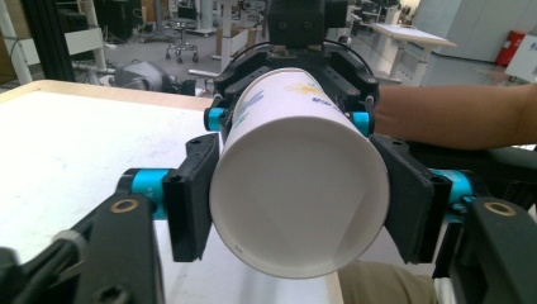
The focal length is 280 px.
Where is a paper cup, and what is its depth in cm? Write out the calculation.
Location: (299, 184)
Endpoints: (224, 241), (353, 126)
Size in the image = sqrt((353 - 224)^2 + (241 - 126)^2) = 173 px
Physical size ≈ 5.1 cm
Distance = focal length * physical size / size in the image = 280 * 5.1 / 173 = 8.3 cm
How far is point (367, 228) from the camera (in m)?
0.08
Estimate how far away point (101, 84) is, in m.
2.02
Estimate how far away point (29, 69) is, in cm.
179.7
